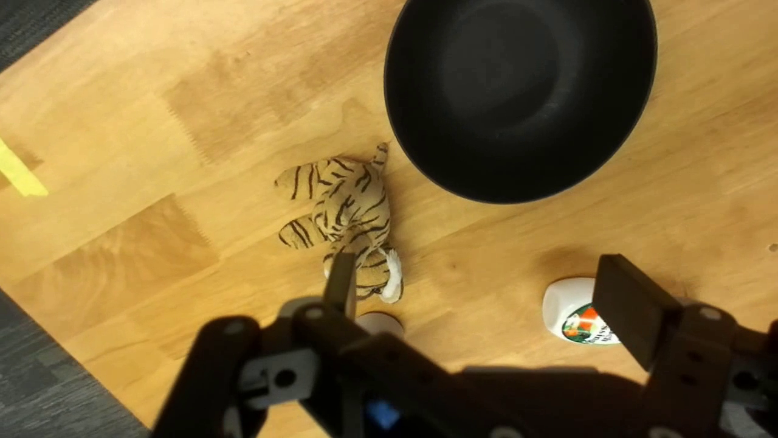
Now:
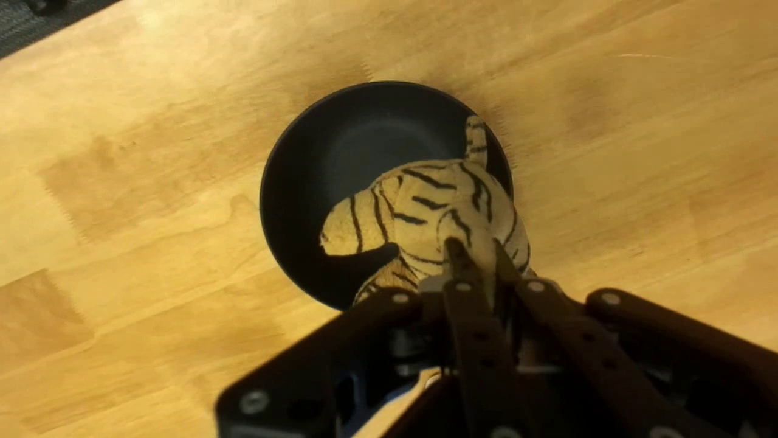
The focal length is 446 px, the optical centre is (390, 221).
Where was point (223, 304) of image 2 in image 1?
hidden
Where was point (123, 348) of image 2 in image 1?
[245, 270]
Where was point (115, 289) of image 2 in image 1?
[236, 210]
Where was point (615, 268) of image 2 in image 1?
[759, 146]
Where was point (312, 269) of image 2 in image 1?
[434, 160]
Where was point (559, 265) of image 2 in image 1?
[693, 149]
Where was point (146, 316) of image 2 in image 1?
[266, 236]
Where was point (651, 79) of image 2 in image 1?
out of view
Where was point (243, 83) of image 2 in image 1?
out of view
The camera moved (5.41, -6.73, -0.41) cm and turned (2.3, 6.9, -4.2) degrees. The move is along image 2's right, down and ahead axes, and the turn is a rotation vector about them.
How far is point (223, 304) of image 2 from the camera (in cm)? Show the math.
Match in image 1: hidden, so can't triangulate
Depth ~ 40.6 cm
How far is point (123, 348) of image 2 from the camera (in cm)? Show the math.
Match in image 1: (245, 270)
Lens distortion: small
With the camera's turn undone = (245, 270) rotated by (-2.3, -6.9, 4.2) degrees = (178, 278)
Disparity in y = 278 - 348 = -70 px
Pixels from centre = 278 - 221 = 57 px
Depth = (focal length * move down - pixels from centre * move ahead) / disparity = (446 * (-6.73) - 57 * (-0.41)) / (-70) = (-3001.58 - (-23.37)) / (-70) = -2978.21 / (-70) = 42.5 cm
